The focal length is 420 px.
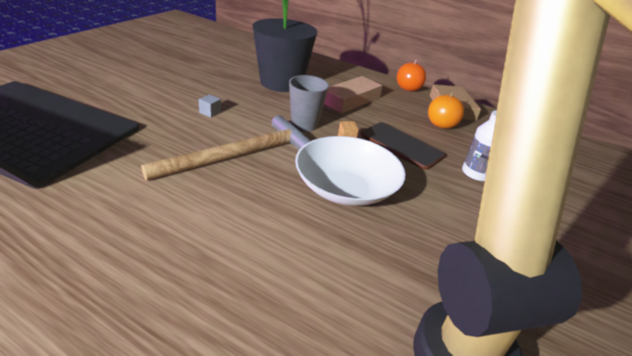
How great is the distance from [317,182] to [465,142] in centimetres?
36.1

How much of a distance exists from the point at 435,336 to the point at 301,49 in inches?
25.68

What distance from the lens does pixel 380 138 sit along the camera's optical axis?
817 mm

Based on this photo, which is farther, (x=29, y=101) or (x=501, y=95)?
(x=29, y=101)

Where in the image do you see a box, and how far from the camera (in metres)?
[352,94], 0.908 metres

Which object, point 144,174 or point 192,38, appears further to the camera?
point 192,38

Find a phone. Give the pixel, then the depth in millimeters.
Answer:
(403, 145), 803 millimeters

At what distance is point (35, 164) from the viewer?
2.062 feet

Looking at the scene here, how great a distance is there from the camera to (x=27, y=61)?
0.94 metres

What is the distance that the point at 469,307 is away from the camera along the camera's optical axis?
1.194 feet

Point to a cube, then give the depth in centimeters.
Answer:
[209,106], 81.0 centimeters

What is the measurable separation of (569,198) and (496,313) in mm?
507

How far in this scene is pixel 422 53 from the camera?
124.7 centimetres

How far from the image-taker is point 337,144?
2.403 ft

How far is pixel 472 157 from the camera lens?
74.1 cm

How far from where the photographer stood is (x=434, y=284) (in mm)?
541

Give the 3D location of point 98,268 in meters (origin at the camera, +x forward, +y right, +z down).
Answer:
(0.503, -0.263, 0.109)

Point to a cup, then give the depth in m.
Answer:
(307,101), 0.774 m

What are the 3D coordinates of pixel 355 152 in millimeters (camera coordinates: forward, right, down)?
(734, 69, -44)

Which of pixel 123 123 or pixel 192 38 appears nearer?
pixel 123 123

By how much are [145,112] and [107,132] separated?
10.8 centimetres
